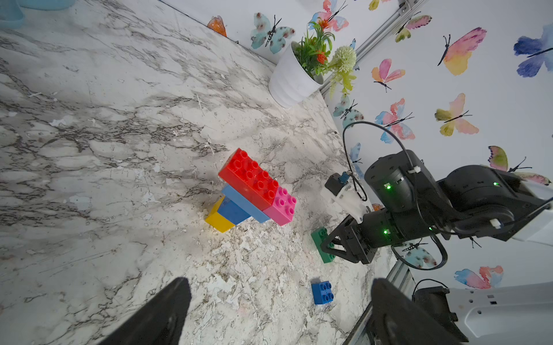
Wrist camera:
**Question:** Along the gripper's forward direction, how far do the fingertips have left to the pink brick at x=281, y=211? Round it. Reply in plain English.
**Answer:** Looking down the gripper's axis, the fingertips are behind the pink brick at x=281, y=211 by 12 centimetres.

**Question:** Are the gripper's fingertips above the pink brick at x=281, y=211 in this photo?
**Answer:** No.

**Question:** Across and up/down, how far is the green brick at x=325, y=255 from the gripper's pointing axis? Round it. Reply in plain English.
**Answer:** To center the green brick at x=325, y=255 on the tool axis, the gripper moves 10 centimetres right and 23 centimetres down.

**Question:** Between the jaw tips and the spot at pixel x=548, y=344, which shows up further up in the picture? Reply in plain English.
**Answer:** The jaw tips are further up in the picture.

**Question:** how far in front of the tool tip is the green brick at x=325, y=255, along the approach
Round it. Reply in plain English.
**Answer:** To be level with the green brick at x=325, y=255, the gripper must still advance 23 centimetres.

